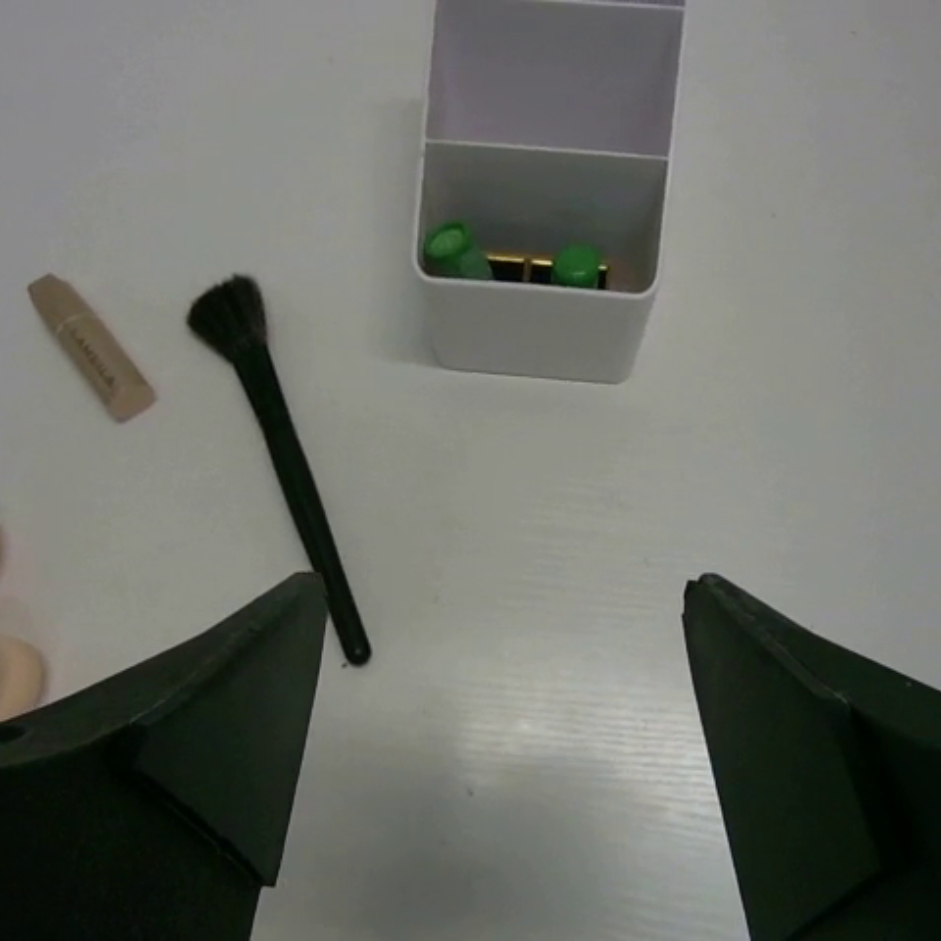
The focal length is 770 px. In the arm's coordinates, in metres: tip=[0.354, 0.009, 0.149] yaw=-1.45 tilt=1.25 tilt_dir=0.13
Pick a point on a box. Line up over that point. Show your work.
Box: pixel (545, 324)
Going straight down, the gripper lands at: (520, 698)
Error right in the image ≈ 0.013 m
Error up in the image ≈ 0.139 m
Image right, in the arm's axes = (cos(yaw), sin(yaw)) = (cos(-1.45), sin(-1.45)) = (0.121, -0.993)
Image up, in the arm's axes = (-sin(yaw), cos(yaw)) = (0.993, 0.121)
Move = error right × image right + error up × image up = 0.013 × (0.121, -0.993) + 0.139 × (0.993, 0.121) = (0.140, 0.004) m
Target = tip + move = (0.354, 0.009) + (0.140, 0.004) = (0.494, 0.013) m
Distance to move = √(0.140² + 0.004²) = 0.140 m
Lined up before moving (within 0.02 m)? 0.140 ≥ 0.02, so no
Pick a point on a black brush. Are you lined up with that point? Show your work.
Black brush: pixel (281, 463)
Going straight down, the gripper lands at: (520, 698)
Error right in the image ≈ -0.101 m
Error up in the image ≈ 0.097 m
Image right, in the arm's axes = (cos(yaw), sin(yaw)) = (cos(-1.45), sin(-1.45)) = (0.121, -0.993)
Image up, in the arm's axes = (-sin(yaw), cos(yaw)) = (0.993, 0.121)
Move = error right × image right + error up × image up = -0.101 × (0.121, -0.993) + 0.097 × (0.993, 0.121) = (0.084, 0.112) m
Target = tip + move = (0.354, 0.009) + (0.084, 0.112) = (0.438, 0.121) m
Distance to move = √(0.084² + 0.112²) = 0.140 m
Lined up (within 0.02 m)? 0.140 ≥ 0.02, so no
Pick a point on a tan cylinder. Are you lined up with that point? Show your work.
Tan cylinder: pixel (91, 344)
Going straight down, the gripper lands at: (520, 698)
Error right in the image ≈ -0.190 m
Error up in the image ≈ 0.152 m
Image right, in the arm's axes = (cos(yaw), sin(yaw)) = (cos(-1.45), sin(-1.45)) = (0.121, -0.993)
Image up, in the arm's axes = (-sin(yaw), cos(yaw)) = (0.993, 0.121)
Move = error right × image right + error up × image up = -0.190 × (0.121, -0.993) + 0.152 × (0.993, 0.121) = (0.128, 0.207) m
Target = tip + move = (0.354, 0.009) + (0.128, 0.207) = (0.482, 0.216) m
Distance to move = √(0.128² + 0.207²) = 0.243 m
Lined up (within 0.02 m)? 0.243 ≥ 0.02, so no
